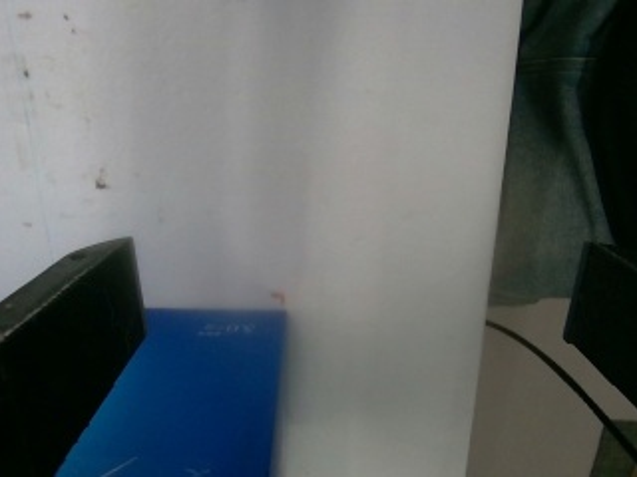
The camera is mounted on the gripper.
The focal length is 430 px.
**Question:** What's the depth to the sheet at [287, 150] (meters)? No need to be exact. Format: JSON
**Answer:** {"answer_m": 0.27}

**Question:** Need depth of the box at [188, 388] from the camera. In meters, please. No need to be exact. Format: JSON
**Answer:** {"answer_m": 0.21}

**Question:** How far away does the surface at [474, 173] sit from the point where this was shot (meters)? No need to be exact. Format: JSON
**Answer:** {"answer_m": 0.28}

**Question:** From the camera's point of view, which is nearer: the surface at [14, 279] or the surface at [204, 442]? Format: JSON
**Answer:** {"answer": "surface at [204, 442]"}

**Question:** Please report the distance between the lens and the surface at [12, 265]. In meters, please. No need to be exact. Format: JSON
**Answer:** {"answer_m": 0.28}

